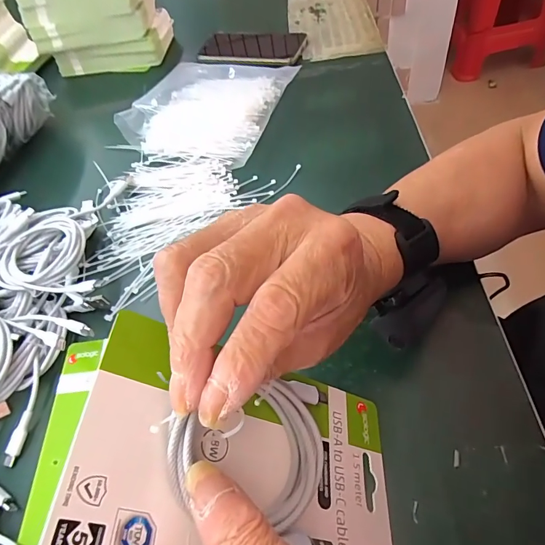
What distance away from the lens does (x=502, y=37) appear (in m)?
1.490

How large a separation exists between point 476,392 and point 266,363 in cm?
20.9

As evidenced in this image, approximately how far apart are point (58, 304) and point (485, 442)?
36.0 cm

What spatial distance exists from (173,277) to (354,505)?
0.166m

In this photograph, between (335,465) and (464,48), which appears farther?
(464,48)

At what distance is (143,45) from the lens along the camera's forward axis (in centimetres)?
57.9

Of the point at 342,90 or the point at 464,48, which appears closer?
the point at 342,90

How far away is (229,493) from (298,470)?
5.6 cm

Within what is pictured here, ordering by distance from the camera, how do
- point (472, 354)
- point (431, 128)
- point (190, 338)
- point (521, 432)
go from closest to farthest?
point (190, 338) → point (521, 432) → point (472, 354) → point (431, 128)

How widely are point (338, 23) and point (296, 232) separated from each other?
0.564 meters

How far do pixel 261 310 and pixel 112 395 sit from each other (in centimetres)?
8.0

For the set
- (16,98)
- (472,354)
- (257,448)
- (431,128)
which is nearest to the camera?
(257,448)

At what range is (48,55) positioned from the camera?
1.942 ft

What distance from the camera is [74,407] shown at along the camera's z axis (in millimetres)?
306

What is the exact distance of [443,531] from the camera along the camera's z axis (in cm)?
24.1

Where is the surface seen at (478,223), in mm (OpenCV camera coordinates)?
(153, -36, 294)

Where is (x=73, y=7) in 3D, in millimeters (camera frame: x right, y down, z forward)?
(-271, -360, 539)

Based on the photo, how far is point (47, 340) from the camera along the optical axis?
1.031 feet

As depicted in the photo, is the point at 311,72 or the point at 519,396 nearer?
the point at 519,396

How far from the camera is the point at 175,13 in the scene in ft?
2.741

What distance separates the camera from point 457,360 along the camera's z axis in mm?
295

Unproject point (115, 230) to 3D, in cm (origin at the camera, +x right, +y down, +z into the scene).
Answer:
(-16.4, -4.4, 41.6)

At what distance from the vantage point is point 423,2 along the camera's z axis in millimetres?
1323
